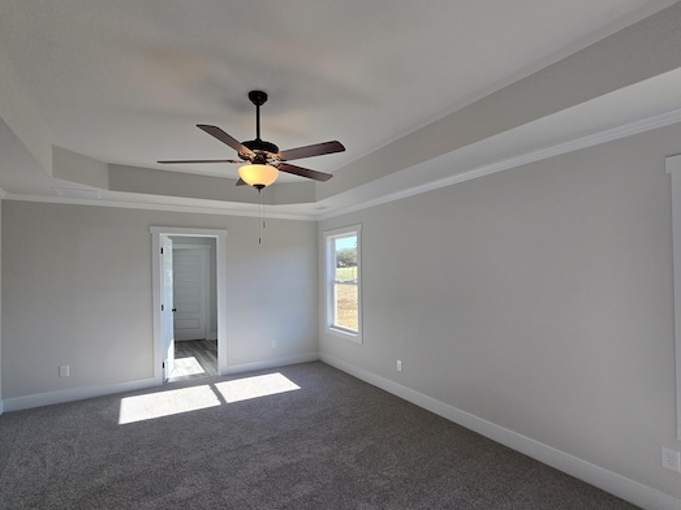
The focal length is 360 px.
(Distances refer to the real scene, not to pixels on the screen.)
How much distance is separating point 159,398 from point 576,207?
471cm

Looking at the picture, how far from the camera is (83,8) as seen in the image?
1644 millimetres

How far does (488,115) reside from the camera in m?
2.53

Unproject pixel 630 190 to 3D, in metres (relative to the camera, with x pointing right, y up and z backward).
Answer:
(1.89, 0.42, -2.36)

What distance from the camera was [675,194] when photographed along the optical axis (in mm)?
2147

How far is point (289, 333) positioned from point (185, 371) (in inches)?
66.0

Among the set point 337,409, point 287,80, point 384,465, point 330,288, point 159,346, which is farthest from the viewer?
point 330,288

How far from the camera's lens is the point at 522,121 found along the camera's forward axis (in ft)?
7.61

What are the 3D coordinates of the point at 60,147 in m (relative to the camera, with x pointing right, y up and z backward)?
(-2.65, 1.01, -3.42)

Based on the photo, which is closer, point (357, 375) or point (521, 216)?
point (521, 216)

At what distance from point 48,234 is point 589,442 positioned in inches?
221

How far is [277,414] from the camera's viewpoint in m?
3.78

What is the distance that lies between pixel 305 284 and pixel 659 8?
16.3 feet

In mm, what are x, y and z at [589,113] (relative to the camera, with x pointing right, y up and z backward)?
(1481, 839, -2170)

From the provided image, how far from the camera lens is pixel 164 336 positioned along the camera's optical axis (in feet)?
15.9

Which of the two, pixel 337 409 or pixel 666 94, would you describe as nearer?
pixel 666 94

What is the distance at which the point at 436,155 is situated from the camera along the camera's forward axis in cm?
297

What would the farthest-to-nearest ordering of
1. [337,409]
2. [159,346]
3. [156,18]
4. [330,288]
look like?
[330,288]
[159,346]
[337,409]
[156,18]

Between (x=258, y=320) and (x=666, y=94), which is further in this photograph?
(x=258, y=320)

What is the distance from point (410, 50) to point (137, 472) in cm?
346

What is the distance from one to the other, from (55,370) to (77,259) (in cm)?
130

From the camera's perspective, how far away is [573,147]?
265 centimetres

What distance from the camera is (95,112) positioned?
2710mm
